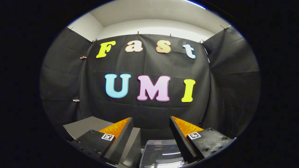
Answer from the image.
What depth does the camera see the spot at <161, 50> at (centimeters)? That's 82.9 centimeters.
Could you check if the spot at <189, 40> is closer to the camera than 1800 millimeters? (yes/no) Yes.
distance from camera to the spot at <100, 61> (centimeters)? The spot at <100, 61> sits about 76.6 centimeters away.
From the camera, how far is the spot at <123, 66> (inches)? 31.1 inches from the camera.
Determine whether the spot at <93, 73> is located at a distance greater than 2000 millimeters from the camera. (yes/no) No.
